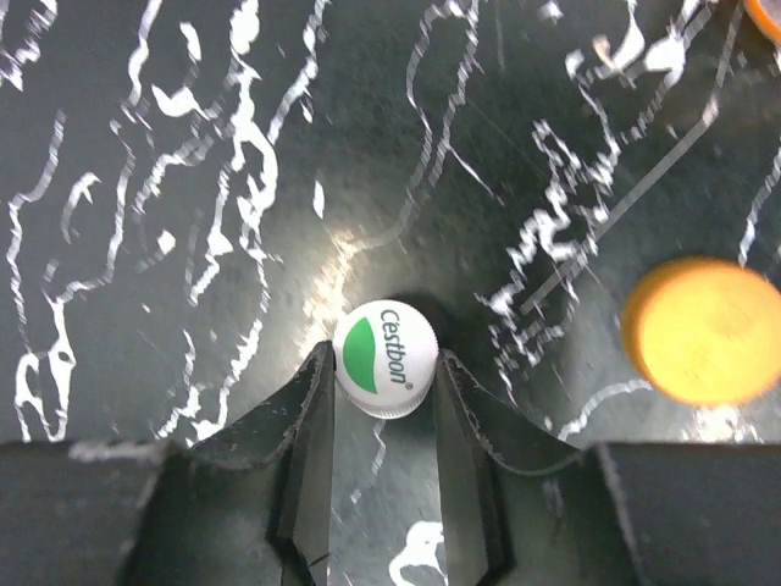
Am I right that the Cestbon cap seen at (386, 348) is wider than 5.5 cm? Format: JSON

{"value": false}

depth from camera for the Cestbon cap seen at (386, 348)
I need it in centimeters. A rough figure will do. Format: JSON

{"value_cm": 14}

